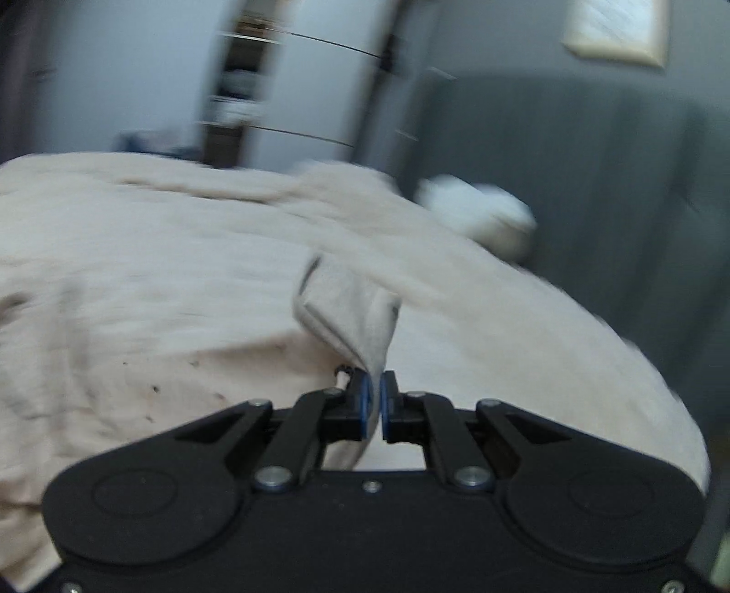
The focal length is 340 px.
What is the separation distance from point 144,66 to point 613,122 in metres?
2.771

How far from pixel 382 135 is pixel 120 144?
192.3cm

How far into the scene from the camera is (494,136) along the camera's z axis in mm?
1027

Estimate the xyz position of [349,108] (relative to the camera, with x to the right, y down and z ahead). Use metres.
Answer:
(-0.172, -1.294, 2.010)

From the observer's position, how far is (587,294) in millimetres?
707

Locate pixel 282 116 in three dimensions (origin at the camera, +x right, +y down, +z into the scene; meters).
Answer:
(-0.602, -1.193, 1.900)

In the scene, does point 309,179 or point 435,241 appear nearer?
point 435,241

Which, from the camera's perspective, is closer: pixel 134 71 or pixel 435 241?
pixel 435 241

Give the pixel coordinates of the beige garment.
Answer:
[351, 310]

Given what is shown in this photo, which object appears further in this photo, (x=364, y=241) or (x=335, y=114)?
(x=335, y=114)

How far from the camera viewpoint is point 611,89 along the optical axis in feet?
1.995

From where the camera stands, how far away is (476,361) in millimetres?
456

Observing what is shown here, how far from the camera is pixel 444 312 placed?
55.4 cm

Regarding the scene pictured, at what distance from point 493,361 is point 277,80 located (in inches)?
84.81

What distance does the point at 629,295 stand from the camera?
59.9 cm

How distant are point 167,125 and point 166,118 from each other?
0.058m

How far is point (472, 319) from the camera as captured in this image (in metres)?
0.531

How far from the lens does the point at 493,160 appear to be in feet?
3.376
